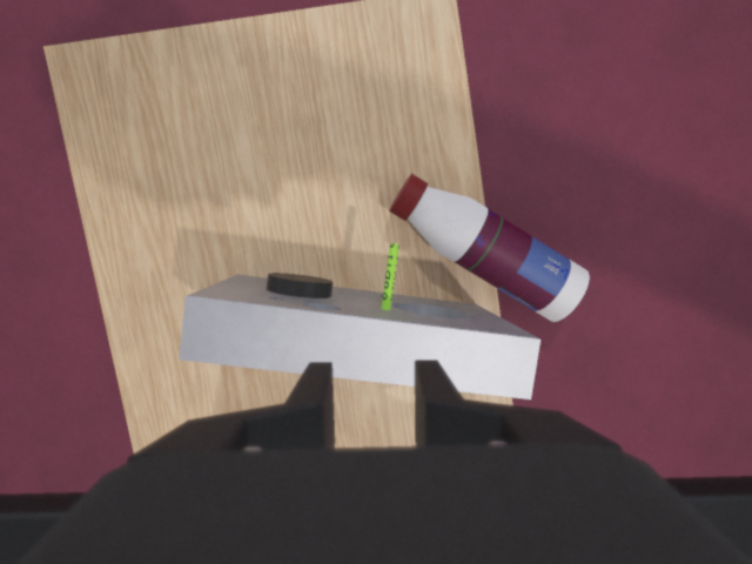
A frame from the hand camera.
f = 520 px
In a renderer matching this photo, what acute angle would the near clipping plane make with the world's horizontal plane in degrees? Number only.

7

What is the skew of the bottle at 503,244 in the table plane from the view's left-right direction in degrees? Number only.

31

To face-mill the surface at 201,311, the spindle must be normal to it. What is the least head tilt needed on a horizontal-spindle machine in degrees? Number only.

90

